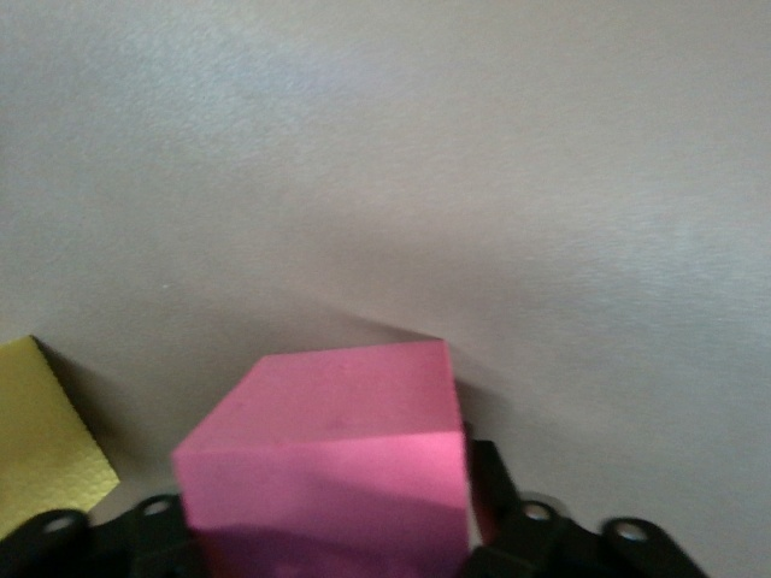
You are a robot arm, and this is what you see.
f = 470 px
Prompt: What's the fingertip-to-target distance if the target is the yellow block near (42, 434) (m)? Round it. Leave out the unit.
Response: 0.10

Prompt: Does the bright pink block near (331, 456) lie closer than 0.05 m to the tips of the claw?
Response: no

